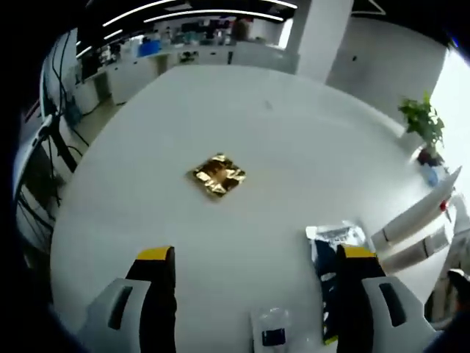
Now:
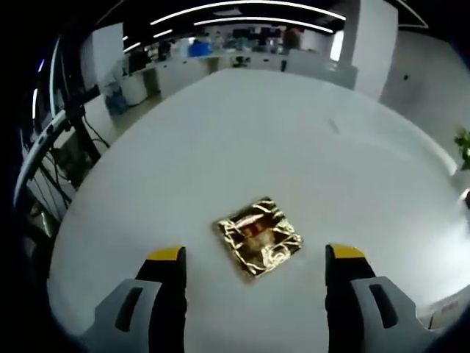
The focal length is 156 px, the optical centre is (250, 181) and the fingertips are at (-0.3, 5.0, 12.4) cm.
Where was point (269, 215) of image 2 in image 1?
[223, 162]
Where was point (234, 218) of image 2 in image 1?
[201, 168]
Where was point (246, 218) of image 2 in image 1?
[209, 165]
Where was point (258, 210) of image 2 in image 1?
[215, 161]
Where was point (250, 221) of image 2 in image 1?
[211, 167]
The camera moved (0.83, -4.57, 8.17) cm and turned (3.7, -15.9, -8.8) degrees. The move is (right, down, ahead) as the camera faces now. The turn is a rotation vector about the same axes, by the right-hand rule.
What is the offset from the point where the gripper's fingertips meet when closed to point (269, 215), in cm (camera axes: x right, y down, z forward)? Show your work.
Same point in image 1: (223, 162)
Lens distortion: small
Corrected for the turn = (223, 162) rotated by (-3.7, 15.9, 8.8) degrees = (269, 172)
Parallax in y = 172 - 215 = -43 px
Pixels from centre = 172 - 181 = -9 px
Depth = (focal length · move down - pixels from centre · move ahead) / parallax = (156 · (-4.57) - (-9) · 8.17) / (-43) = (-712.92 - (-73.53)) / (-43) = -639.39 / (-43) = 14.9 cm
Right of the camera = (x - centre x) · depth / focal length = (269 - 250) · 14.9 / 156 = 1.8 cm
Down from the camera = (y - centre y) · depth / focal length = (215 - 181) · 14.9 / 156 = 3.2 cm
Offset = (right, down, depth) - fingertips = (1.8, 3.2, 14.9) - (-0.3, 5.0, 12.4) = (2.1, -1.8, 2.5) cm
If I closed now, would that point be between the fingertips? no
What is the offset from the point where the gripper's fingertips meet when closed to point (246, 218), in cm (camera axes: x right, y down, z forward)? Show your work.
Same point in image 1: (209, 165)
Lens distortion: small
Corrected for the turn = (209, 165) rotated by (-3.7, 15.9, 8.8) degrees = (255, 173)
Parallax in y = 173 - 218 = -45 px
Pixels from centre = 173 - 181 = -8 px
Depth = (focal length · move down - pixels from centre · move ahead) / parallax = (156 · (-4.57) - (-8) · 8.17) / (-45) = (-712.92 - (-65.36)) / (-45) = -647.56 / (-45) = 14.4 cm
Right of the camera = (x - centre x) · depth / focal length = (246 - 250) · 14.4 / 156 = -0.4 cm
Down from the camera = (y - centre y) · depth / focal length = (218 - 181) · 14.4 / 156 = 3.4 cm
Offset = (right, down, depth) - fingertips = (-0.4, 3.4, 14.4) - (-0.3, 5.0, 12.4) = (-0.1, -1.6, 2.0) cm
If I closed now, would that point be between the fingertips? no
